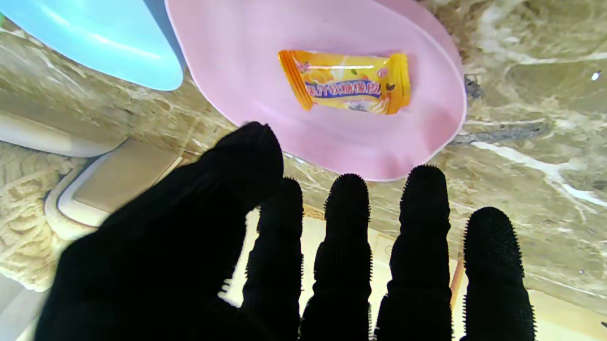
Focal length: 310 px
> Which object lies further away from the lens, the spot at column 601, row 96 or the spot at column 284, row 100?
the spot at column 284, row 100
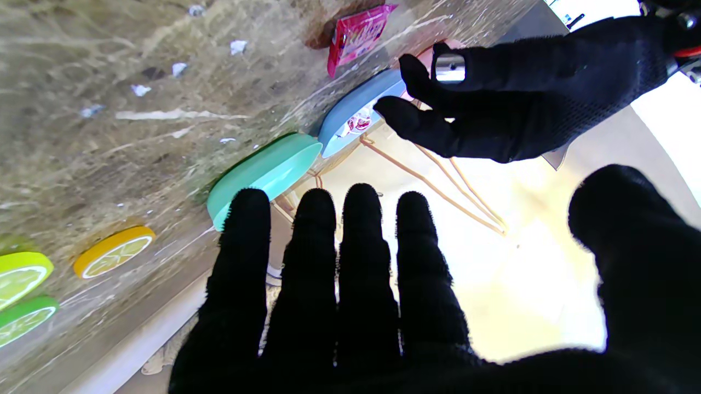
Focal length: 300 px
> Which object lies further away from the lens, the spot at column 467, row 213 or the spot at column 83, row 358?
the spot at column 467, row 213
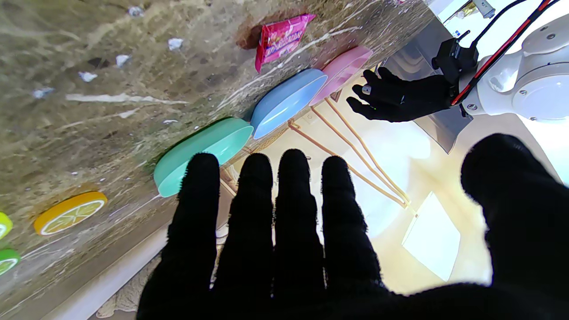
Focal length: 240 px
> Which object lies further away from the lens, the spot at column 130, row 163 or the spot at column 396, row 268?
the spot at column 396, row 268
